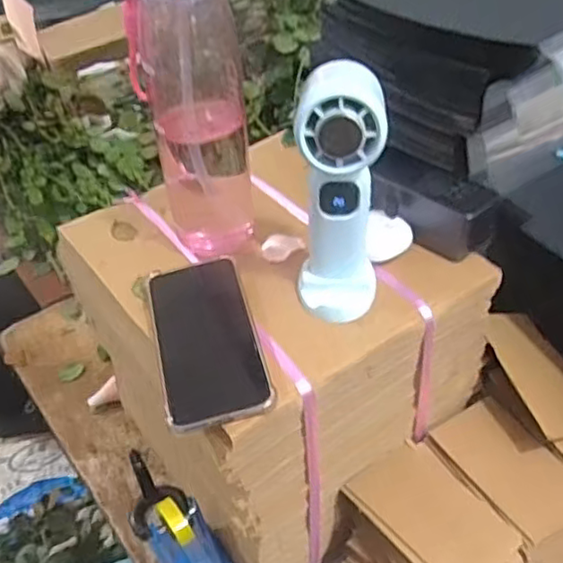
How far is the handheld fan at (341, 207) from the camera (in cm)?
46.8
